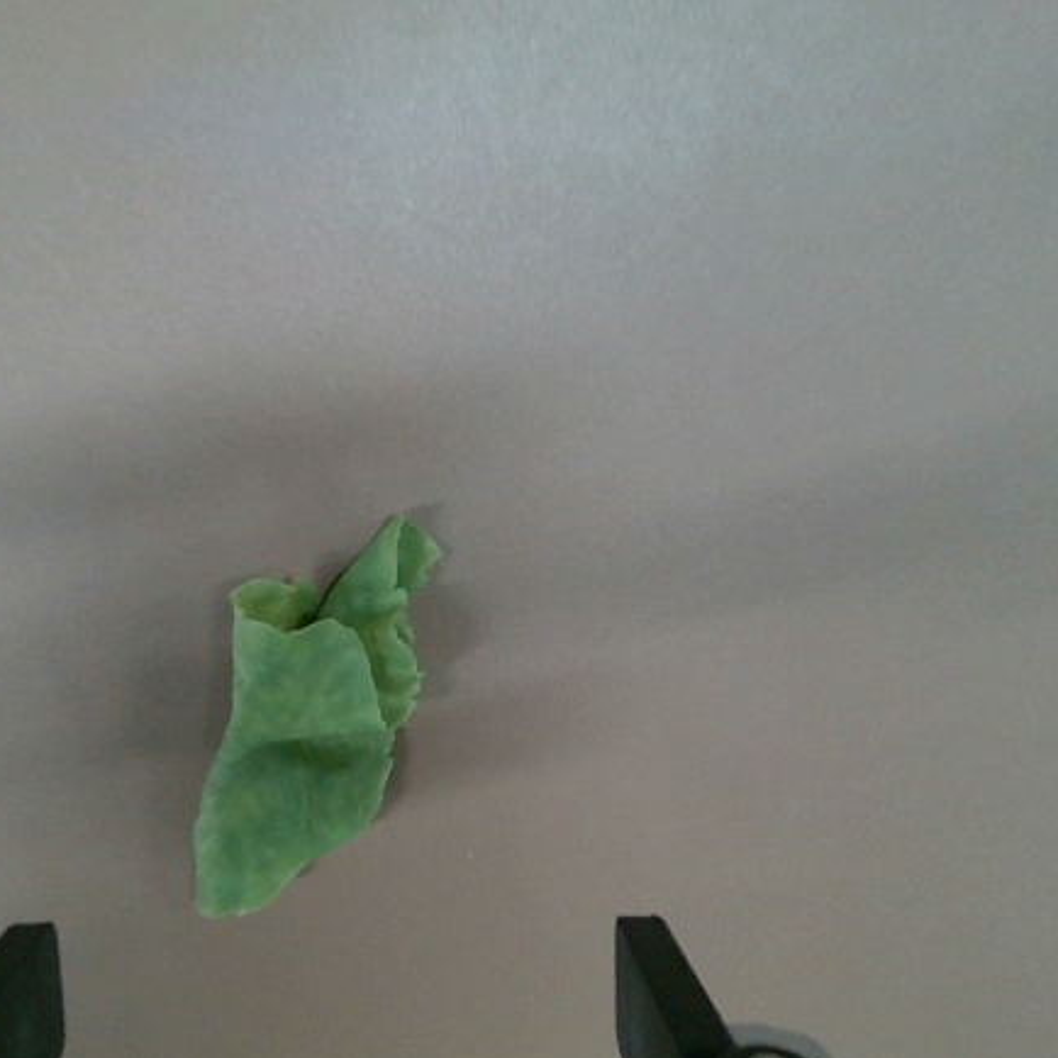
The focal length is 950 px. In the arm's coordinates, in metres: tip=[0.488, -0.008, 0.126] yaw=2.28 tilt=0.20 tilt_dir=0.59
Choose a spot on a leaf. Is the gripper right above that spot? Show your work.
Leaf: pixel (325, 671)
Where the gripper would land: (371, 663)
Offset right in the image ≈ -0.014 m
Offset up in the image ≈ -0.002 m
Image right, in the arm's axes = (cos(yaw), sin(yaw)) = (cos(2.28), sin(2.28)) = (-0.651, 0.759)
Image up, in the arm's axes = (-sin(yaw), cos(yaw)) = (-0.759, -0.651)
Move = offset right * image right + offset up * image up = -0.014 * (-0.651, 0.759) + (-0.002) * (-0.759, -0.651) = (0.011, -0.009) m
Target = tip + move = (0.488, -0.008) + (0.011, -0.009) = (0.499, -0.017) m
Distance to move = sqrt(0.011^2 + (-0.009)^2) = 0.014 m
Lined up (within 0.02 m)? 0.014 < 0.02, so yes
